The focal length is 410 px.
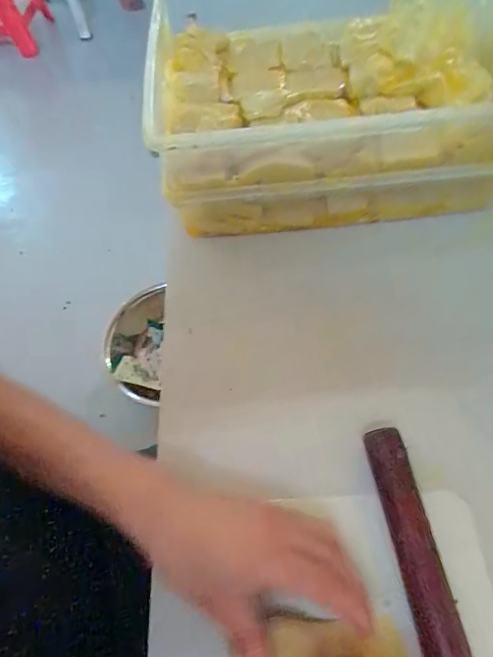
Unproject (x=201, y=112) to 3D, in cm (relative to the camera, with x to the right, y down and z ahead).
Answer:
(-4.6, -22.7, 44.7)

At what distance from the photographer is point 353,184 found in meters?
0.403

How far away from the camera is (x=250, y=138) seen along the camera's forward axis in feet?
1.214

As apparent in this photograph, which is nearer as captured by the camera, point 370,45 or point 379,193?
point 379,193

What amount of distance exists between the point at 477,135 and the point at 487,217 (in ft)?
0.301

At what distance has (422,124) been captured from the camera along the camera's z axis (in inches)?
14.26

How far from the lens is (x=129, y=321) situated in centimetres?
123.1

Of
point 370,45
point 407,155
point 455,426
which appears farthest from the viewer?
point 455,426

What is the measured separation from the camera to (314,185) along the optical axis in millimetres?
409

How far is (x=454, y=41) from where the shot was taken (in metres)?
0.425

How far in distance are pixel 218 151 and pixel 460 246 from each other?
0.268 meters

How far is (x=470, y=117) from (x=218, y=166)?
0.226 m

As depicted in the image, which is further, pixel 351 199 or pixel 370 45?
pixel 370 45

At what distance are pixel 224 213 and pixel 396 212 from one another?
0.184 metres

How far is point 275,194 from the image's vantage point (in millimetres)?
412

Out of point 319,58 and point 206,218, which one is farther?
point 319,58

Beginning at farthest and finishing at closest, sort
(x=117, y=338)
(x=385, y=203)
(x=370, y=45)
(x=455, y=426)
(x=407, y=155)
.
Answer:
(x=117, y=338), (x=455, y=426), (x=370, y=45), (x=385, y=203), (x=407, y=155)

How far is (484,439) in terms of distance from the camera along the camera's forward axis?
533 millimetres

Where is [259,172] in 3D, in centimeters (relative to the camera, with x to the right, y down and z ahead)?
(1.3, -14.9, 40.1)

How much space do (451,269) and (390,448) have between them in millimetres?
241

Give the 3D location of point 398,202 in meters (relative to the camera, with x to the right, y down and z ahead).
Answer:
(0.159, -0.131, 0.428)

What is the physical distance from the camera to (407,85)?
0.421 m

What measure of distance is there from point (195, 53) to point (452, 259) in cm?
39.1
